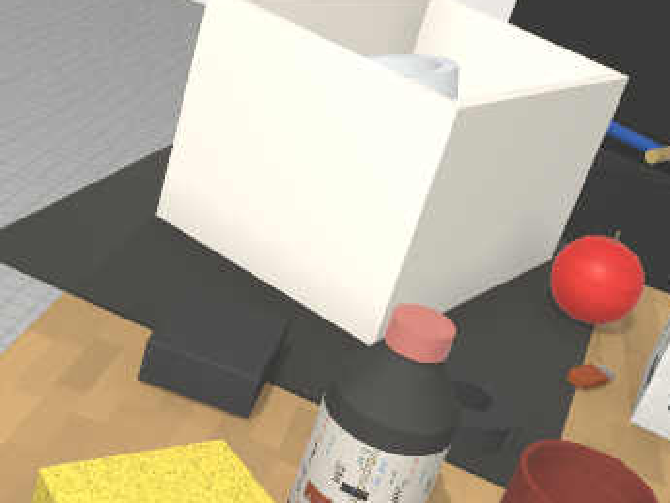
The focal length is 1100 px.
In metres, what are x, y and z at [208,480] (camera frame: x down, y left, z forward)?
(0.106, 0.059, 0.504)

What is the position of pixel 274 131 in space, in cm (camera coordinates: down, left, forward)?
(-8.0, 4.0, 73.9)

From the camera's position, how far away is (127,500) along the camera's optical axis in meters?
0.475

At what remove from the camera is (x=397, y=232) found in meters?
0.700

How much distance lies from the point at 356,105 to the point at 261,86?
75 mm

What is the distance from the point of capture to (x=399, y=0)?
3.069 ft

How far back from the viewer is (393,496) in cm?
49.5

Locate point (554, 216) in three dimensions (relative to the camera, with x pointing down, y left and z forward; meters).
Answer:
(-0.029, -0.183, 0.919)

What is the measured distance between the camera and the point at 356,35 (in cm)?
90.6

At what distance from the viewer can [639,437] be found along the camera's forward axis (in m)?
0.730

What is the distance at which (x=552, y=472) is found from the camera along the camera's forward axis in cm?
54.1

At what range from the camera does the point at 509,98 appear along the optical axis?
0.721 metres

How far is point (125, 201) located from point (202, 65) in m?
0.125

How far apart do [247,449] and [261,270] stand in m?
0.203

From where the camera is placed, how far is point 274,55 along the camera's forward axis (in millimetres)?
727
